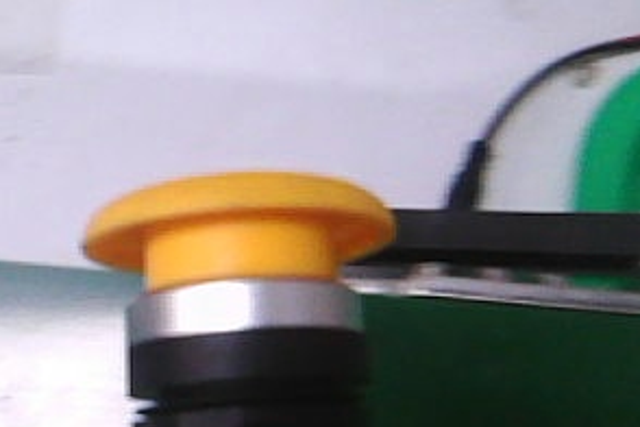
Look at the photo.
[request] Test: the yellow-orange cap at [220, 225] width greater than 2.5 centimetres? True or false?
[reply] false
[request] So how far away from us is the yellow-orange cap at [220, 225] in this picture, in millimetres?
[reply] 115 millimetres, roughly.
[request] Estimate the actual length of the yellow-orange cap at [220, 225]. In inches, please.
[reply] close to 1.4 inches
